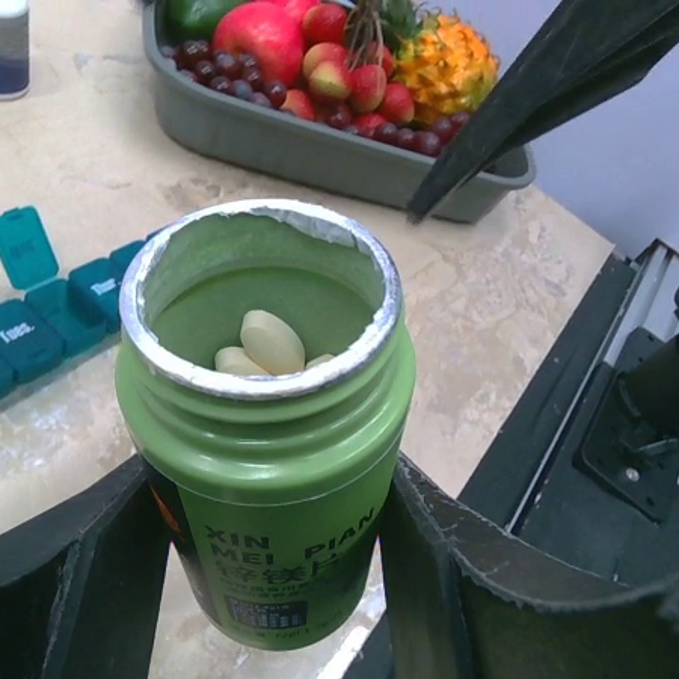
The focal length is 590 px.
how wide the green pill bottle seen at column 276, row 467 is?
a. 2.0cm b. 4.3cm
b.
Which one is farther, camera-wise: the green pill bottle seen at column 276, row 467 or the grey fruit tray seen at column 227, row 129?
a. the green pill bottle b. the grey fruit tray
b.
